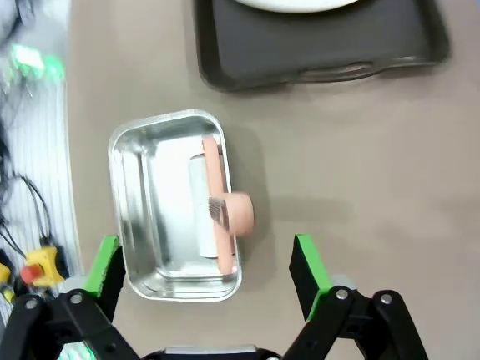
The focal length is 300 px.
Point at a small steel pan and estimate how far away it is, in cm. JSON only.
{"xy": [147, 210], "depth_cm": 35.4}
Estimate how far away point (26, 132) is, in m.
0.634
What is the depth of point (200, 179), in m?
0.293
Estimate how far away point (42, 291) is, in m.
0.584
